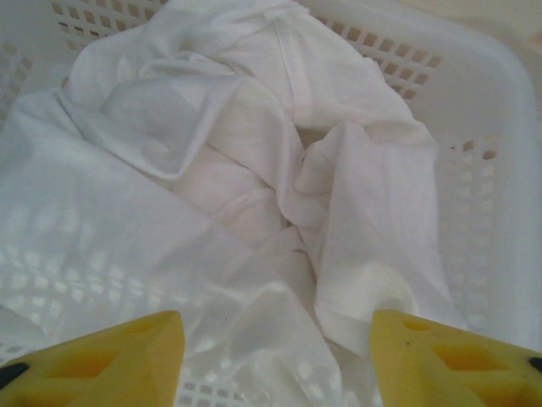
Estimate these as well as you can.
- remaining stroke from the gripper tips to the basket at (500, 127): 11.6 cm
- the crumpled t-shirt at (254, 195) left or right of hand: Left
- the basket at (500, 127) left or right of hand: Right
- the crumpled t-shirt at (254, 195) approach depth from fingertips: 10.9 cm
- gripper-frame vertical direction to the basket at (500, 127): Up
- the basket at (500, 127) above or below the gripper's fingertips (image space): Above
